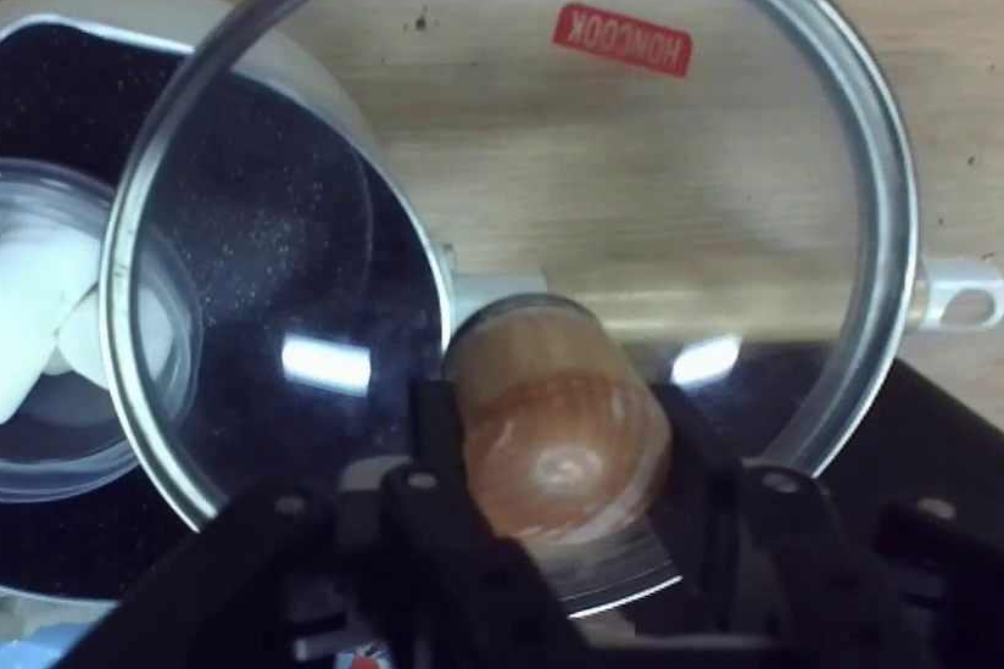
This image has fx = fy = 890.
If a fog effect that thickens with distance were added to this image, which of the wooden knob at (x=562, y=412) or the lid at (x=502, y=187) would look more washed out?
the lid
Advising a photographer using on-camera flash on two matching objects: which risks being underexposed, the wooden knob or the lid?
the lid
